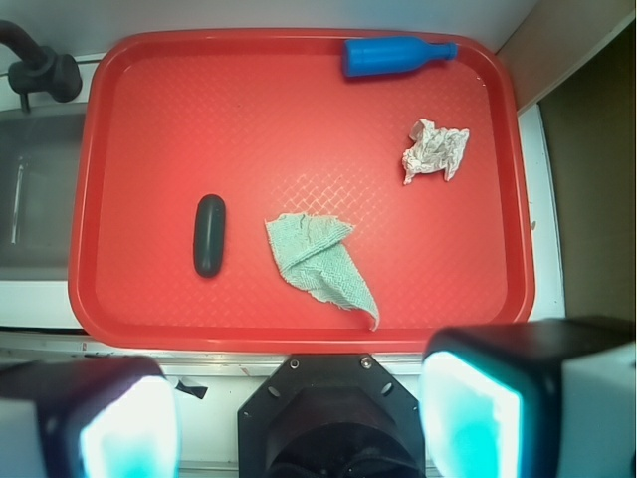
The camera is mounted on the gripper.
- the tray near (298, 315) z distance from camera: 293 millimeters.
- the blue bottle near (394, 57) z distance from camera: 301 millimeters.
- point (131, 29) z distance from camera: 310 millimeters.
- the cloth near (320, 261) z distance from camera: 283 millimeters.
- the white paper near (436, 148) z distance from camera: 285 millimeters.
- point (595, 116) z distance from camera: 258 millimeters.
